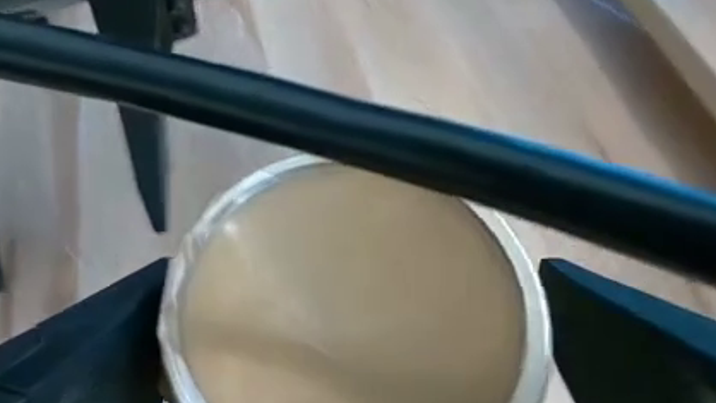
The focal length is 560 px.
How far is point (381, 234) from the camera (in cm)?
9.8
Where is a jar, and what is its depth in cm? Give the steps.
Location: (352, 324)
Edges: (158, 323), (548, 323)
Apparent size = 548 - 158 = 390 px
Physical size ≈ 6.3 cm
Depth = focal length · physical size / apparent size = 560 · 6.3 / 390 = 9.0 cm
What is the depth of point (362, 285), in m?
0.095
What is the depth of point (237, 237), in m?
0.097
